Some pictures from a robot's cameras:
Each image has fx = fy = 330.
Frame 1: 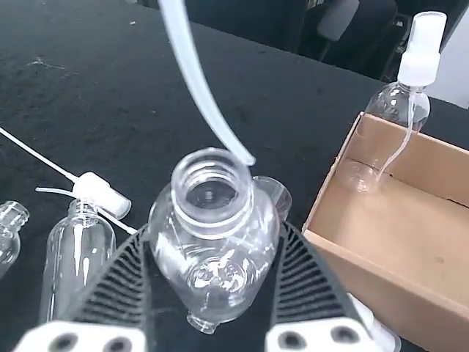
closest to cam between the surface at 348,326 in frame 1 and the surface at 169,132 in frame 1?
The surface at 348,326 in frame 1
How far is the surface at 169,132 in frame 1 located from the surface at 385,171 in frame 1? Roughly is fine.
20 cm
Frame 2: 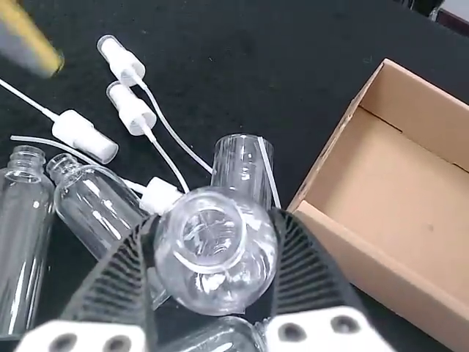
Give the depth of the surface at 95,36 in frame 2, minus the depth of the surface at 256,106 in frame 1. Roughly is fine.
-7 cm
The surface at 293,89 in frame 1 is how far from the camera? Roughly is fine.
37 cm
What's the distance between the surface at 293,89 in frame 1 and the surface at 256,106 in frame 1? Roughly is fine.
5 cm
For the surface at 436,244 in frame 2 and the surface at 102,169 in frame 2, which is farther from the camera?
The surface at 436,244 in frame 2
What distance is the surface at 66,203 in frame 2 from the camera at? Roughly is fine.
20 cm
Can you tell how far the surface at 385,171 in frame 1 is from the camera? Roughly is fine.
29 cm
